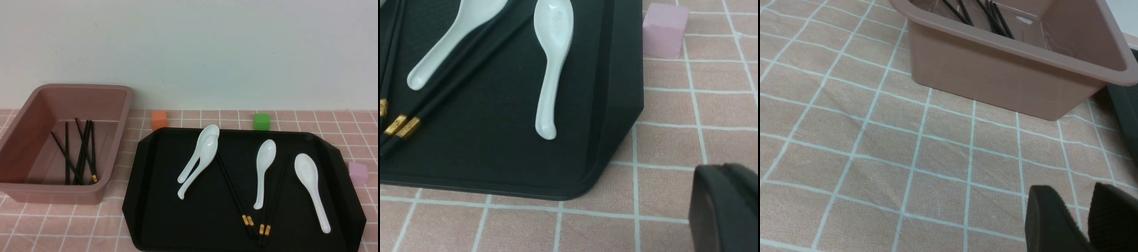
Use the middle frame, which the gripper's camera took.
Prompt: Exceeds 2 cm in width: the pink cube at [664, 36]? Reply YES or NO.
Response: YES

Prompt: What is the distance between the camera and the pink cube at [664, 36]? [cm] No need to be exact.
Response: 36

